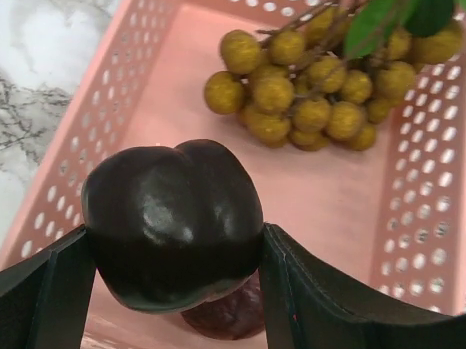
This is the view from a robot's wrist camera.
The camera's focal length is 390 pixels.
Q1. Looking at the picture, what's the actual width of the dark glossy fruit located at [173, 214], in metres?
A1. 0.058 metres

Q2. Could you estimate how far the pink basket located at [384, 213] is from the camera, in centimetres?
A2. 26.7 centimetres

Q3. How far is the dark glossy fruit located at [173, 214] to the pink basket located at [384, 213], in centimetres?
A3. 20.3 centimetres

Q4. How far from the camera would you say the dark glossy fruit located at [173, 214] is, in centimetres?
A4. 11.7 centimetres

